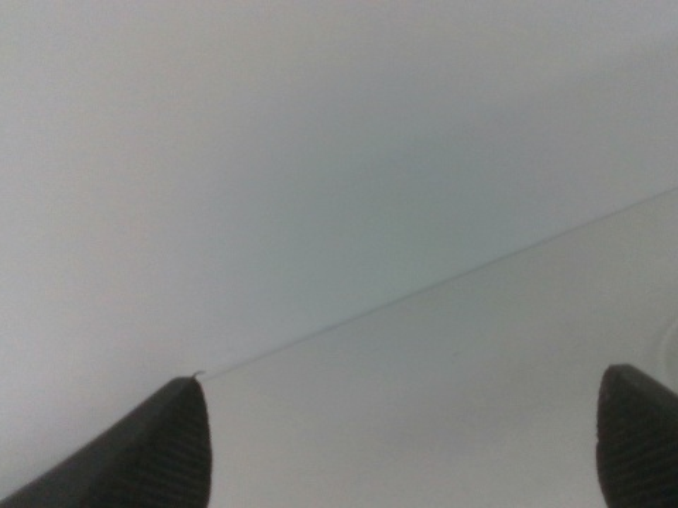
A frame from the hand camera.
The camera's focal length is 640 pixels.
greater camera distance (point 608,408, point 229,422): Point 229,422
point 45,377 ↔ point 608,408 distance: 70 centimeters
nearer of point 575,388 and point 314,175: Point 575,388
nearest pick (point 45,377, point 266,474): Point 266,474
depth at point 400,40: 60 centimeters
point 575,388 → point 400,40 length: 35 centimeters
